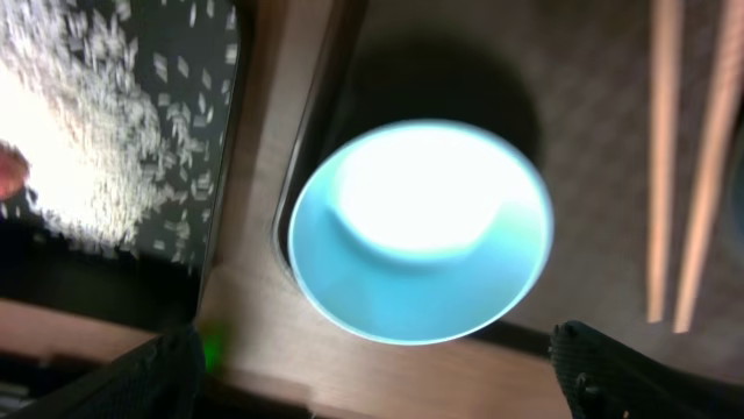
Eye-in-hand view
need to line up on the chopstick at [724, 91], how much each way Answer: 174mm right and 43mm up in the gripper's frame.
how much further does the gripper need to advance to be level with the chopstick at [724, 91] Answer: 123mm or so.
